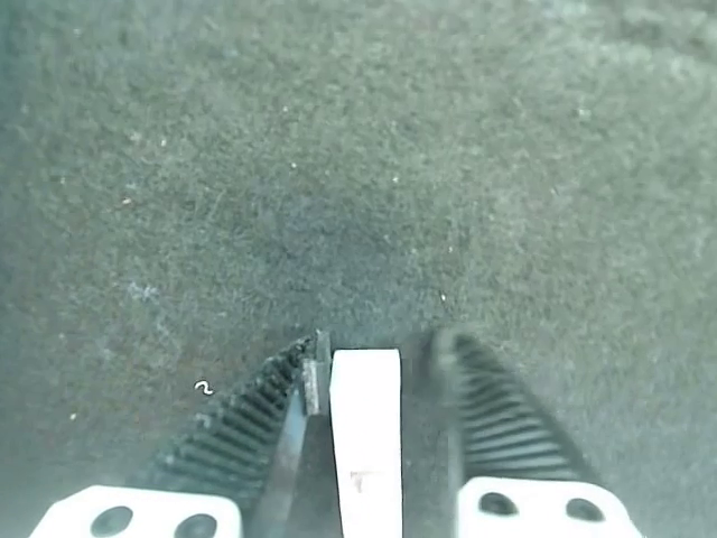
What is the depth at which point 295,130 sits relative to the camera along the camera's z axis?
0.124 meters

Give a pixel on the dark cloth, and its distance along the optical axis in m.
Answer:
[337,168], 0.127 m

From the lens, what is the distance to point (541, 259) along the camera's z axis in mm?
134

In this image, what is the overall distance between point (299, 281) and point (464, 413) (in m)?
0.061

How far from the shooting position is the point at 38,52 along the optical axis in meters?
0.118

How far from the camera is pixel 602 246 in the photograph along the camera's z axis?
0.133 m

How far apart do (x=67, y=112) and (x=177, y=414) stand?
90 mm

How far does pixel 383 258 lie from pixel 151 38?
7.6cm

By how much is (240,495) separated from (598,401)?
0.112 metres

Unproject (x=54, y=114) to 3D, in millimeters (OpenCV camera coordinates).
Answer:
(-78, -38, 124)

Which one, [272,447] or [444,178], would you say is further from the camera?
[444,178]

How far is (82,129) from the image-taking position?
12.5 centimetres

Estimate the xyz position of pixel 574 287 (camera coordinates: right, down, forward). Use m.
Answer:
(0.054, 0.005, 0.137)

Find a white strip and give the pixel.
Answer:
[364, 438]

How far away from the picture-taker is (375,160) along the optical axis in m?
0.126

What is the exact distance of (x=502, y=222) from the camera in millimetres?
131

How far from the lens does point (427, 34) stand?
116 mm

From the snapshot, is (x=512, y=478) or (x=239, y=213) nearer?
(x=512, y=478)
